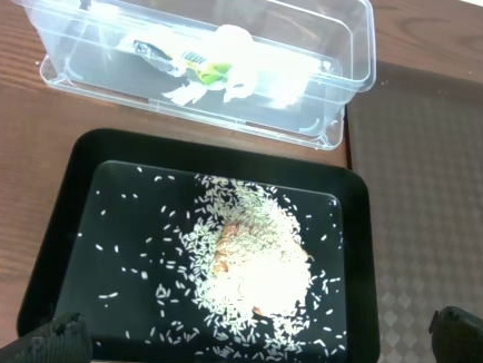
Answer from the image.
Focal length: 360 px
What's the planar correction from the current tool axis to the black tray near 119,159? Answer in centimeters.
13.2 to the left, then 4.4 down
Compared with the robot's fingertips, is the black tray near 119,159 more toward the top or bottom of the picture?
top
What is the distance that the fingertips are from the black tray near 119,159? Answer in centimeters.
29.3
